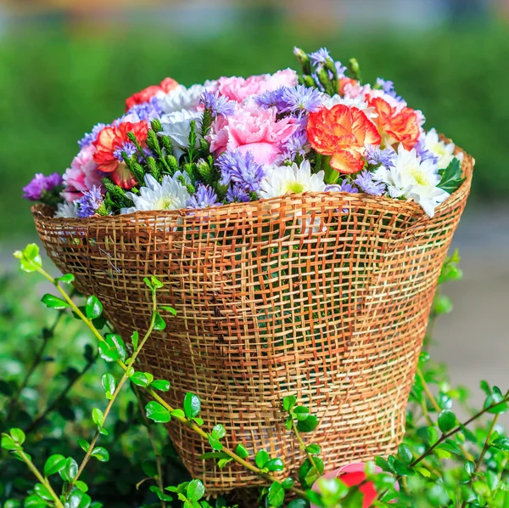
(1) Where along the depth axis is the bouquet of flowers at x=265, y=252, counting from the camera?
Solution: Approx. 71 centimetres
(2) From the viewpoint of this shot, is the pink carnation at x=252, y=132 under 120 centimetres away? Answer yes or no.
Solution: Yes
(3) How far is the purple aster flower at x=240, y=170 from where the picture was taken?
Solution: Approx. 71 centimetres
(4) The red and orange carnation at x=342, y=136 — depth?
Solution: Approx. 72 centimetres
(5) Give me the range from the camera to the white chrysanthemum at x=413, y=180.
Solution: Approx. 73 centimetres
